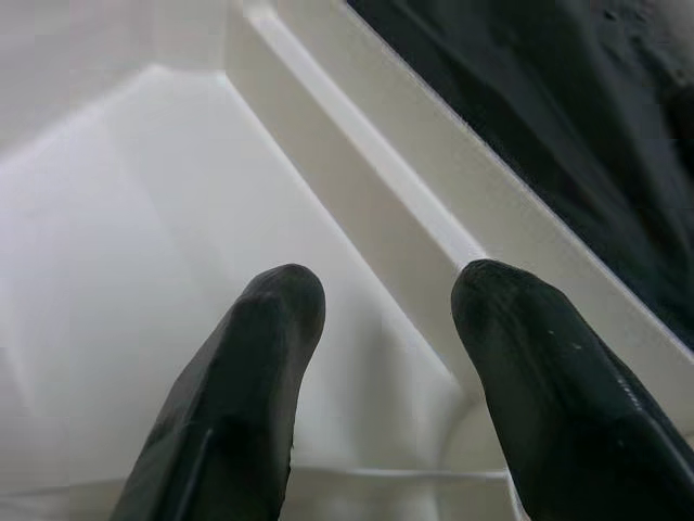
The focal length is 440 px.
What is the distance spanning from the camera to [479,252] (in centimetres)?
15.1

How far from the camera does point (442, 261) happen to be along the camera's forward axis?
0.149m

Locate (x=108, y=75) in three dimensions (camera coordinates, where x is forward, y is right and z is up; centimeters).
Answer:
(17.0, -9.4, 7.1)

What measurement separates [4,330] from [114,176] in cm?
6.1

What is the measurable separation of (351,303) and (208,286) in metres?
0.048

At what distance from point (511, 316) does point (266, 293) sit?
0.042 metres

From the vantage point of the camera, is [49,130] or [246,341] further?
[49,130]

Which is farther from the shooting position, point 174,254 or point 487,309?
point 174,254

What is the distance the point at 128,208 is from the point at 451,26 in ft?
0.814

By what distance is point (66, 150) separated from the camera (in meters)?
0.152

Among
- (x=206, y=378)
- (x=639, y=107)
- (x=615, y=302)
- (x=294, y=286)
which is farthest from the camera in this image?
(x=639, y=107)

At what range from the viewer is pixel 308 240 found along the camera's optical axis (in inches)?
6.44

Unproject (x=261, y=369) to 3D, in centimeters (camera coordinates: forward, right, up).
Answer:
(6.3, -1.3, -1.6)

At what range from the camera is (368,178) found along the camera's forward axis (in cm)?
16.0

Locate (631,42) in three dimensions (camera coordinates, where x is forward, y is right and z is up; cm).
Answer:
(38.5, 24.2, 18.9)

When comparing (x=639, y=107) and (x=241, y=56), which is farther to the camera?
(x=639, y=107)

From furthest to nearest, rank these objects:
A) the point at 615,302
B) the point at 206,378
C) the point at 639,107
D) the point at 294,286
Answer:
the point at 639,107 → the point at 615,302 → the point at 294,286 → the point at 206,378

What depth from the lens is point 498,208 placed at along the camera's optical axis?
14.5 centimetres

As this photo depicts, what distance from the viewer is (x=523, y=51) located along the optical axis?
30.7 cm

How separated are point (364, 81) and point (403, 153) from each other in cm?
3.2

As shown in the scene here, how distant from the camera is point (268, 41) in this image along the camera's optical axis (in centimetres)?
17.6

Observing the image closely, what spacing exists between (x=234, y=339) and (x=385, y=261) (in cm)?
9.7

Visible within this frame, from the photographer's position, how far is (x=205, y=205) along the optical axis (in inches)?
6.28
